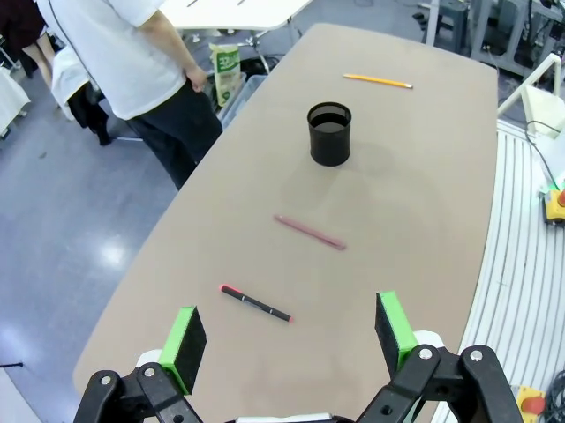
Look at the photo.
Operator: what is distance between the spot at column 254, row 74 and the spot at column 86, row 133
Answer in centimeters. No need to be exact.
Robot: 151 cm.
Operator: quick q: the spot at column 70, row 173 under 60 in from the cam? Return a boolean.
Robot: False
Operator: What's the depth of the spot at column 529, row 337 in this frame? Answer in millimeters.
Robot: 522 mm.
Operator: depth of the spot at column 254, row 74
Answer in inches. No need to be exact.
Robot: 86 in.
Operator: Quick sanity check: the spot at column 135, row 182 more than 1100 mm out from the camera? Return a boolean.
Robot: True
